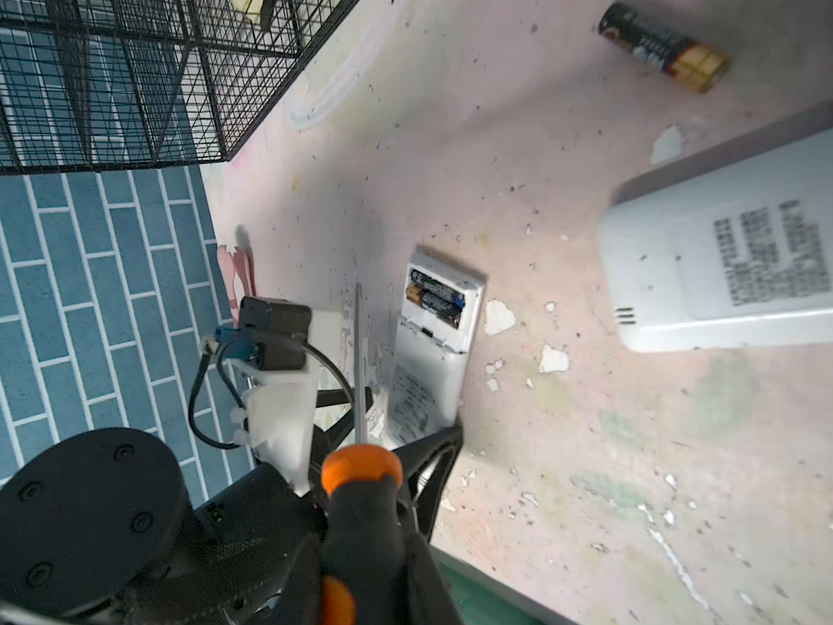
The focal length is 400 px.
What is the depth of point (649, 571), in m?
0.18
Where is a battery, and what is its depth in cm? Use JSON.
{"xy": [662, 46], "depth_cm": 13.2}
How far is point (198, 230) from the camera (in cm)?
65.7
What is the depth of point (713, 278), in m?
0.13
